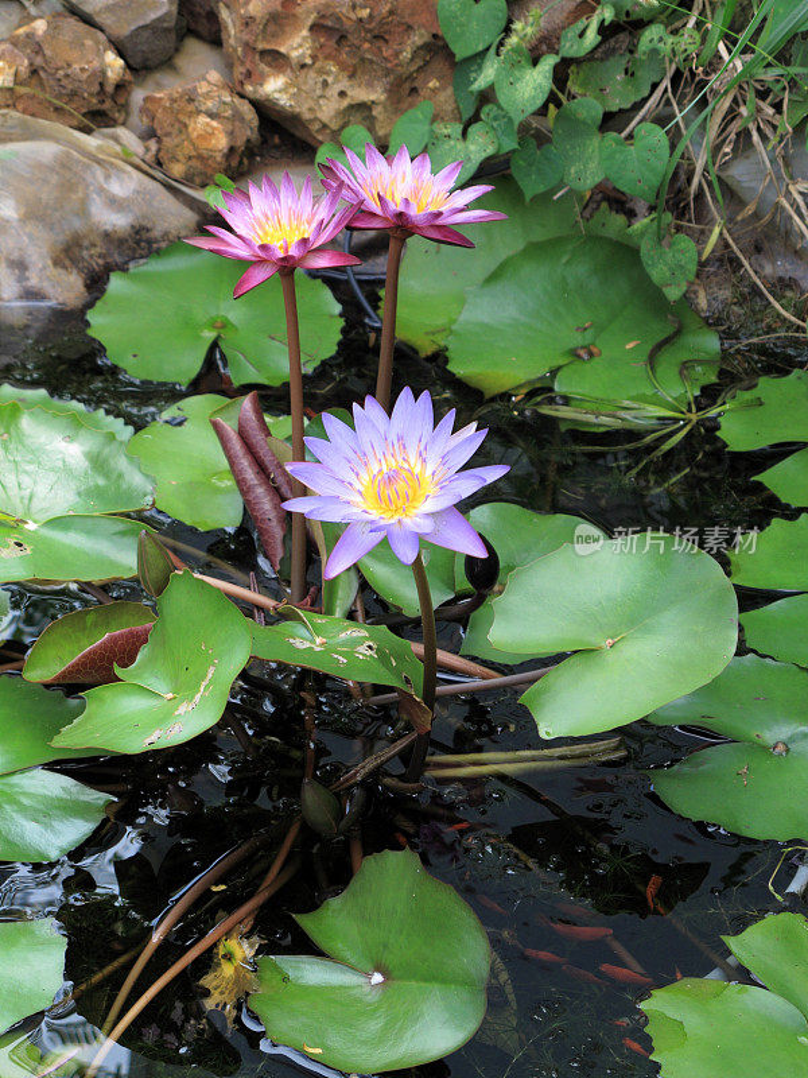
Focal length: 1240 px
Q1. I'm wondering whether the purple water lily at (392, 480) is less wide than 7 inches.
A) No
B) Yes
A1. B

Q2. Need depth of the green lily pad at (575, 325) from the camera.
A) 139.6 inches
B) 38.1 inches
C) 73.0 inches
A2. B

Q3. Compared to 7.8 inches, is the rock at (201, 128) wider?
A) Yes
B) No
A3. B

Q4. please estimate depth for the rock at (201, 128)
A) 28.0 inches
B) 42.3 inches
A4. B

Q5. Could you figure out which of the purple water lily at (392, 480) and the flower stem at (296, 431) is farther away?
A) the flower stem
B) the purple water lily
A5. A

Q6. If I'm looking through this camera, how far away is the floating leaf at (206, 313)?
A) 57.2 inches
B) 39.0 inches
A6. B

